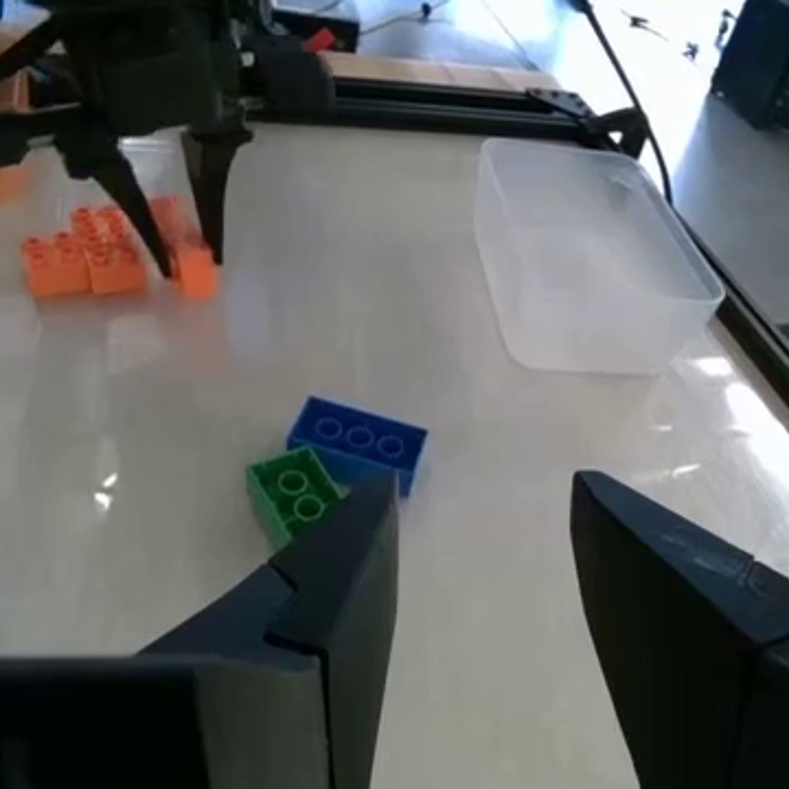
Which way, left or right, should the blue block seen at column 362, row 441 be dragged across the image to reach the orange block seen at column 55, row 266?
=> left
To reach the orange block seen at column 55, row 266, which way would the green block seen at column 294, row 492 need to slide across the image, right or left?
=> left
To get the blue block seen at column 362, row 441 onto the orange block seen at column 55, row 266, is the required image direction down or up?
=> up
